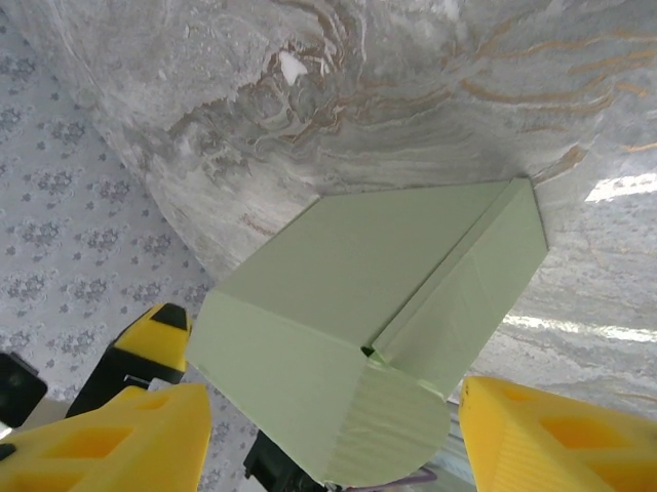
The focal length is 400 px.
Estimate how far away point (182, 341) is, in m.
0.315
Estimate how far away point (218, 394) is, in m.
0.753
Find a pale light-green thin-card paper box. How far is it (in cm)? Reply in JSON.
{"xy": [341, 335], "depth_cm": 14.0}
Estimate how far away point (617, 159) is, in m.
0.137
